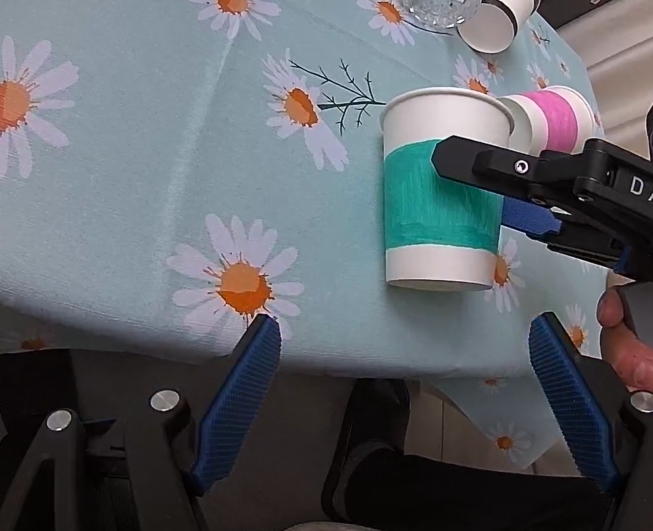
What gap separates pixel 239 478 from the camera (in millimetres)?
547

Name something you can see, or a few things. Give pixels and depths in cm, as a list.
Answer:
- green-banded white paper cup [442, 195]: 17.5 cm

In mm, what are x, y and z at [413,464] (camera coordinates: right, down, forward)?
(105, 273, 496)

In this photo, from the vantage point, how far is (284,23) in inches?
8.21

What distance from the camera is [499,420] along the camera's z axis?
0.50 meters

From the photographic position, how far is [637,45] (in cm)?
80.4

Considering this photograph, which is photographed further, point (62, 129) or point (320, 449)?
point (320, 449)

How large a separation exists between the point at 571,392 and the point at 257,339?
0.269ft

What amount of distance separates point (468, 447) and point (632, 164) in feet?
2.68

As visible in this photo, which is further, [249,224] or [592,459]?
[249,224]

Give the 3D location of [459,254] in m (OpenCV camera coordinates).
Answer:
(0.059, -0.004, 0.176)

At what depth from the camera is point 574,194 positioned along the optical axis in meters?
0.12

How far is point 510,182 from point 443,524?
1.284 ft

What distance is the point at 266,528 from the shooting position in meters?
0.54

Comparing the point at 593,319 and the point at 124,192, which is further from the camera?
the point at 593,319

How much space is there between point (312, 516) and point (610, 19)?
1.53 m

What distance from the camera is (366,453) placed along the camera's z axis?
0.58 meters

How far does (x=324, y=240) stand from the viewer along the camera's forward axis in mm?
200
